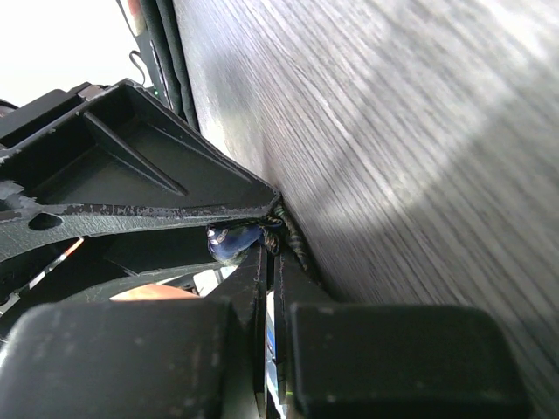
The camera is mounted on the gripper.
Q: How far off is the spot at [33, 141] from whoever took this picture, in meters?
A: That's 0.115 m.
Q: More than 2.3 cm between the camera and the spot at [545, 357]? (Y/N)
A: Y
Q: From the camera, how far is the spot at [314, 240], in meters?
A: 0.119 m, roughly.
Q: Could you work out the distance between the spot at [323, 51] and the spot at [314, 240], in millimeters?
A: About 66 mm, straight-line.
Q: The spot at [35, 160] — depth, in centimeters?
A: I'd say 11.8 cm.
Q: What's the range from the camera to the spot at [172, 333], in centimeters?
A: About 3.3 cm from the camera.
